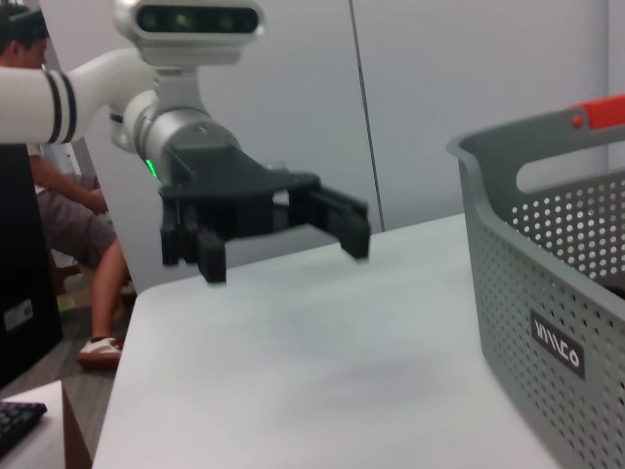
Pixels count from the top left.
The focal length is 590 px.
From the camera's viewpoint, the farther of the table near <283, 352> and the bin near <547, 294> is the table.
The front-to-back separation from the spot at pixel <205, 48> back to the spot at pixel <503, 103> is four hundred five millimetres.
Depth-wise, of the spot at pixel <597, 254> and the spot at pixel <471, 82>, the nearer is the spot at pixel <597, 254>.
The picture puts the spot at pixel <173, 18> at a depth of three hundred seventy-nine millimetres.
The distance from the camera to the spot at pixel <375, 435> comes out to four hundred fifty millimetres.
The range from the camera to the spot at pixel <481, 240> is four hundred thirty-two millimetres.
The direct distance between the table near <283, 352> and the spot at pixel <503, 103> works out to four hundred seventy-five millimetres.
